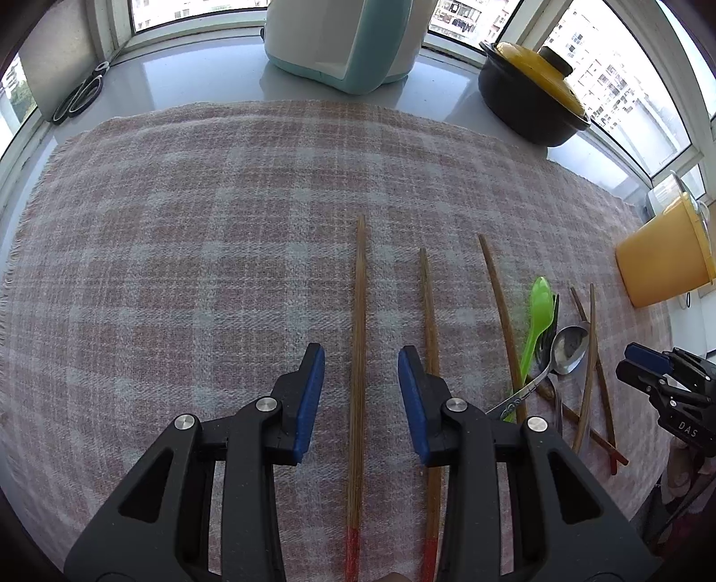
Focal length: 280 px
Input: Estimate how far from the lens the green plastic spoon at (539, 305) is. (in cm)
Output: 15.4 centimetres
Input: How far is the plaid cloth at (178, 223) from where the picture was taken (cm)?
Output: 13.7 centimetres
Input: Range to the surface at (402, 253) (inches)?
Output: 6.4 inches
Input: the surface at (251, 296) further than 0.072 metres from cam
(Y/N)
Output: Y
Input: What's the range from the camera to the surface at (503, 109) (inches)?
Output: 10.0 inches
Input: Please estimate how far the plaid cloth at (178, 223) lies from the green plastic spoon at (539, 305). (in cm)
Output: 23.3 centimetres
